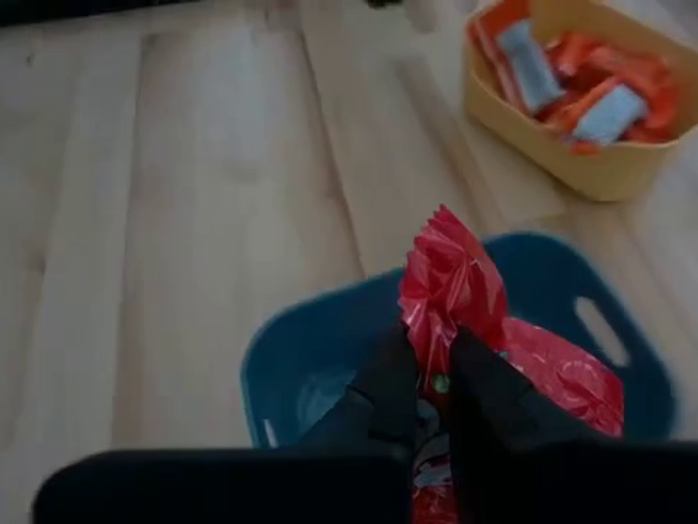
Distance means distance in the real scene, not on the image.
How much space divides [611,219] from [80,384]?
0.313 m

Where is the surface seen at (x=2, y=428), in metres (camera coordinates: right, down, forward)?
(-0.169, 0.081, 0.237)

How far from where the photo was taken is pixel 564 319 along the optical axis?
241 millimetres

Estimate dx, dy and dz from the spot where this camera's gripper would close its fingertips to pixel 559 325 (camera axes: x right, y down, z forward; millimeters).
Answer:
(93, 14, 132)

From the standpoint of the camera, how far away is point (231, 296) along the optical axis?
0.270m

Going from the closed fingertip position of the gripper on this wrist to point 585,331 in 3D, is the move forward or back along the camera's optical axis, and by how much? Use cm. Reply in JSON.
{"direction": "forward", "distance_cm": 12.8}

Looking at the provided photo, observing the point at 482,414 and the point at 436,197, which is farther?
the point at 436,197

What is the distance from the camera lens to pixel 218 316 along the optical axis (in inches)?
10.37

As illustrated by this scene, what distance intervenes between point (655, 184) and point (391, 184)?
0.170 metres

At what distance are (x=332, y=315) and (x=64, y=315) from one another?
158 mm

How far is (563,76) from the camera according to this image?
289 mm

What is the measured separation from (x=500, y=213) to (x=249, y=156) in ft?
0.564

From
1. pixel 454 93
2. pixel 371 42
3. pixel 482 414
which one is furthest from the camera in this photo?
pixel 371 42

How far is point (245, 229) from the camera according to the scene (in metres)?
0.294

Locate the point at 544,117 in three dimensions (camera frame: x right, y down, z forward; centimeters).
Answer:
(12.1, -8.9, 28.7)

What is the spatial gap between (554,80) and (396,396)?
11.05 inches

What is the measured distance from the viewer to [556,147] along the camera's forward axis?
271mm

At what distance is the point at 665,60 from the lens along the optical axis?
0.279 m

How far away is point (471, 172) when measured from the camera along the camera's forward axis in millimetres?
309

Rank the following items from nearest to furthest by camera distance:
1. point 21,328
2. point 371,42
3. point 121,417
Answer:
point 121,417 → point 21,328 → point 371,42

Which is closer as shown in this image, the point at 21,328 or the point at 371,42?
the point at 21,328

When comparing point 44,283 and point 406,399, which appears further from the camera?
point 44,283

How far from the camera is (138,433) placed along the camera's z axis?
232mm

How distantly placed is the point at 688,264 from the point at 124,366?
0.318 m

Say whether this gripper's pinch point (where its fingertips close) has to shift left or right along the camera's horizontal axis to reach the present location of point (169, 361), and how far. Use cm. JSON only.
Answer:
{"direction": "left", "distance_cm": 10.9}

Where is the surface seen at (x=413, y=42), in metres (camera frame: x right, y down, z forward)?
(0.054, -0.181, 0.389)

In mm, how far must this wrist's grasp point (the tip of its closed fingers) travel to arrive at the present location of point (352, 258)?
172
